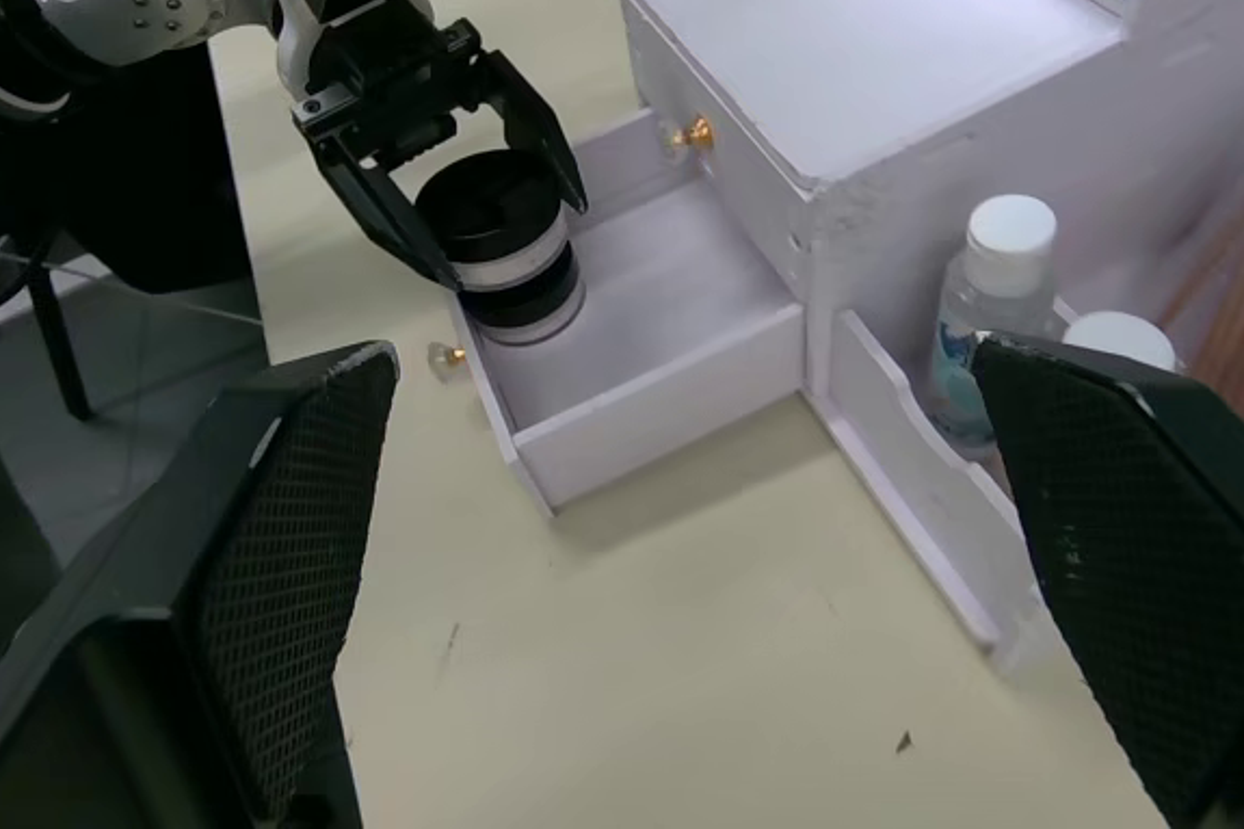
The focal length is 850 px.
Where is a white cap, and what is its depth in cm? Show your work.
Location: (1009, 239)
Edges: (1003, 294), (1015, 195)
Apparent size = √((1015 - 1003)² + (294 - 195)²) = 100 px
Real size ≈ 2.8 cm
Distance = focal length × real size / apparent size = 850 × 2.8 / 100 = 23.8 cm
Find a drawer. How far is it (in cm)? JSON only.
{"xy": [567, 416], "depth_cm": 29.3}
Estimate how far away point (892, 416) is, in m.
0.276
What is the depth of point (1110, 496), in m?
0.076
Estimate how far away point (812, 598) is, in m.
0.293
